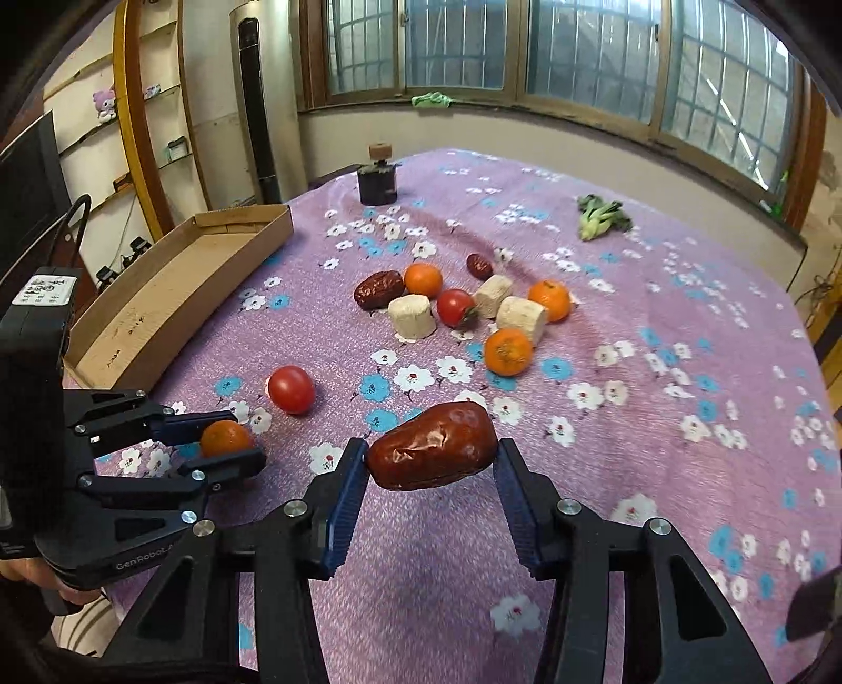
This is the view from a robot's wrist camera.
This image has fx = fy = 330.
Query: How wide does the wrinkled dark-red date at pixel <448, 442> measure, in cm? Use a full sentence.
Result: Edge to edge, the wrinkled dark-red date at pixel <448, 442> spans 2.6 cm.
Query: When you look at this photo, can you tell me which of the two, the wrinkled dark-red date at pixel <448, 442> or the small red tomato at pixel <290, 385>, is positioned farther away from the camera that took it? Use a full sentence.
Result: Of the wrinkled dark-red date at pixel <448, 442> and the small red tomato at pixel <290, 385>, the one farther from the camera is the small red tomato.
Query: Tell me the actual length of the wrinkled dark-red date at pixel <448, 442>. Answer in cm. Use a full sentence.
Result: Measured along its longest side, the wrinkled dark-red date at pixel <448, 442> is about 4.5 cm.
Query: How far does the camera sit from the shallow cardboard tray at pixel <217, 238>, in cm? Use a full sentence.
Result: The depth of the shallow cardboard tray at pixel <217, 238> is 36.7 cm.
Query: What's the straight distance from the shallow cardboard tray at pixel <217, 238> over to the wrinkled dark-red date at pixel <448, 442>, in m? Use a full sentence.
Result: The distance from the shallow cardboard tray at pixel <217, 238> to the wrinkled dark-red date at pixel <448, 442> is 0.456 m.
